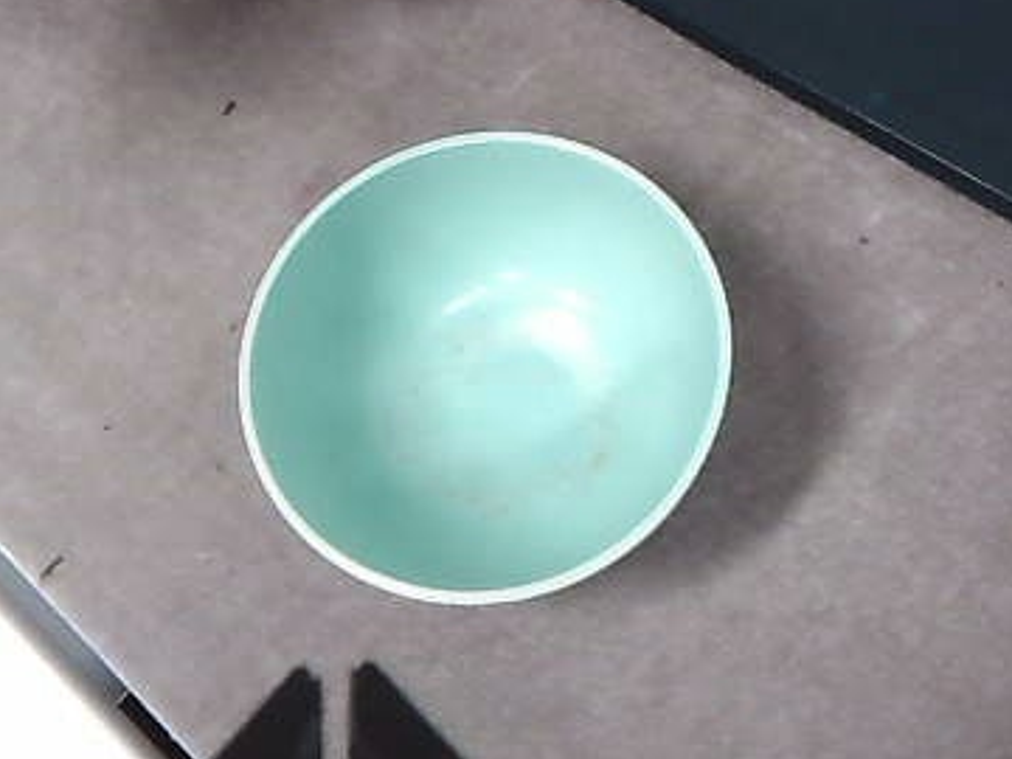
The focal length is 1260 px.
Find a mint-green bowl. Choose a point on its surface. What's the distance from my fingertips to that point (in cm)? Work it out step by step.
Where the fingertips would meet: at (338, 708), depth: about 12.3 cm
Mint-green bowl: at (484, 366), depth: about 36.2 cm
Ahead = object depth - fingertip depth = 36.2 - 12.3 = 23.9 cm
Right of the fingertips: about 4.4 cm
Down from the fingertips: about -4.0 cm
Distance = sqrt(ahead^2 + right^2 + down^2) = sqrt(23.9^2 + 4.4^2 + (-4.0)^2) = 24.6 cm
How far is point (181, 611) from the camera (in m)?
0.37
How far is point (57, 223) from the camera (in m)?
0.43
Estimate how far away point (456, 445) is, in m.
0.36
